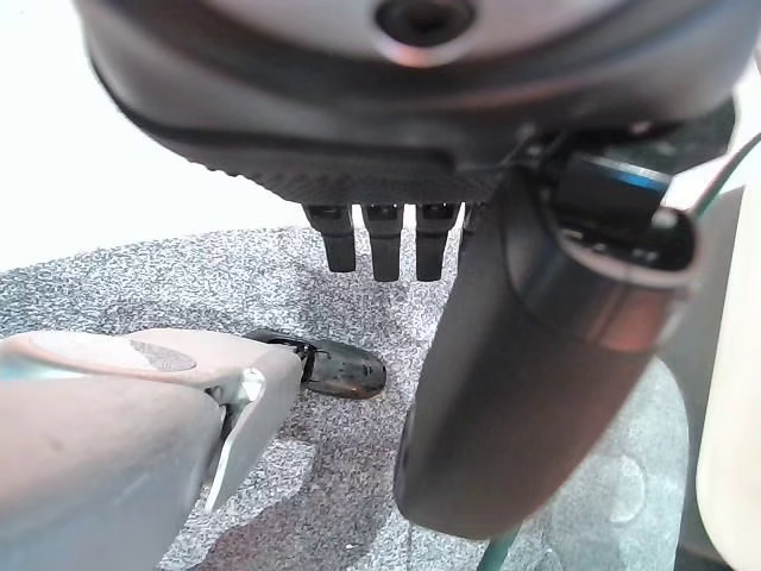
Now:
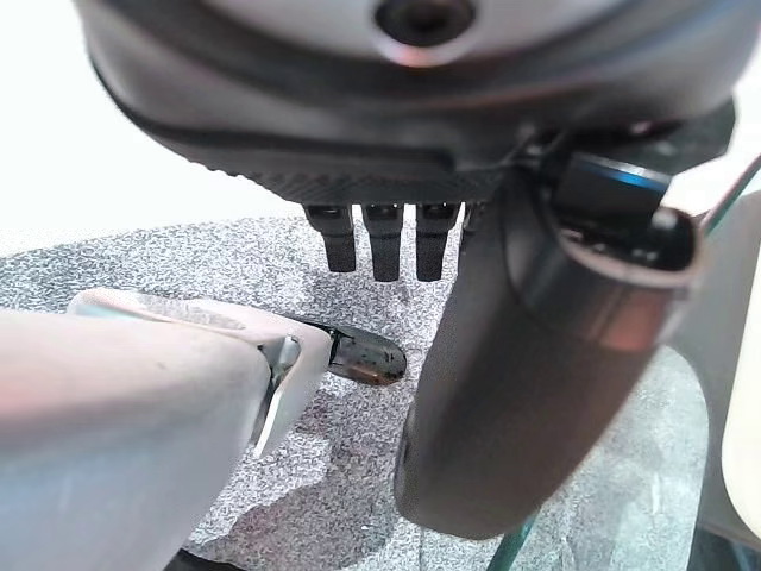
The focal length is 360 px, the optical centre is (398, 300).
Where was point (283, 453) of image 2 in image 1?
[261, 475]
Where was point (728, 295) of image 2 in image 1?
[700, 311]
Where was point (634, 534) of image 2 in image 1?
[623, 534]
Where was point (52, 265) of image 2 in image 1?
[8, 291]
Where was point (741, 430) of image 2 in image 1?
[716, 460]
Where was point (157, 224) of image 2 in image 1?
[120, 243]
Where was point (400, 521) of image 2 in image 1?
[386, 537]
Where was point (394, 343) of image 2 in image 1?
[373, 354]
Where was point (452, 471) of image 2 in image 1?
on the gripper
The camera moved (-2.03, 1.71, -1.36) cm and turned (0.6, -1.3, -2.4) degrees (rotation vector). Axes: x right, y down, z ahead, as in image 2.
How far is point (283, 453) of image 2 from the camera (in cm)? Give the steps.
Match in image 1: (261, 475)
Lens distortion: small
Without the rotation = (261, 475) rotated by (-0.6, 1.3, 2.4) degrees = (262, 472)
Shift in x = 262 - 283 = -21 px
Pixels from centre = 262 - 398 = -136 px
Depth = (focal length * move right - pixels from centre * move ahead) / shift = (360 * (-2.03) - (-136) * (-1.36)) / (-21) = (-730.8 - 184.96) / (-21) = -915.76 / (-21) = 43.6 cm
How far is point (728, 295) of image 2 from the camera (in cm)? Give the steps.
Match in image 1: (700, 311)
Lens distortion: small
Without the rotation = (700, 311) rotated by (-0.6, 1.3, 2.4) degrees = (714, 328)
Shift in y = 328 - 295 = 33 px
Pixels from centre = 328 - 300 = 28 px
Depth = (focal length * move down - pixels from centre * move ahead) / shift = (360 * 1.71 - 28 * (-1.36)) / 33 = (615.6 - (-38.08)) / 33 = 653.68 / 33 = 19.8 cm
